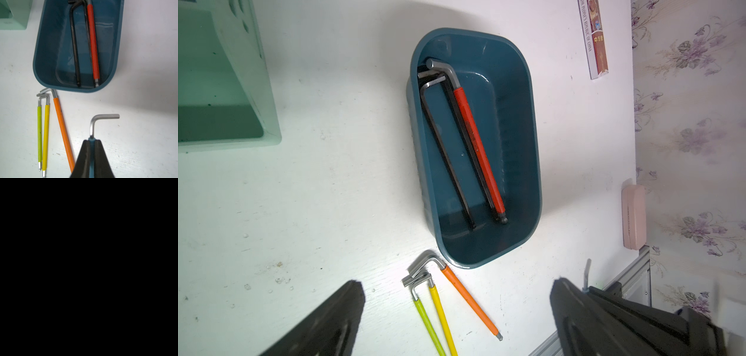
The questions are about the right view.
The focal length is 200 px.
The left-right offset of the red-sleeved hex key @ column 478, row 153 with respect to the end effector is 2.8 centimeters right.
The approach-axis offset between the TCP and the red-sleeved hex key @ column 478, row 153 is 20.9 centimeters.
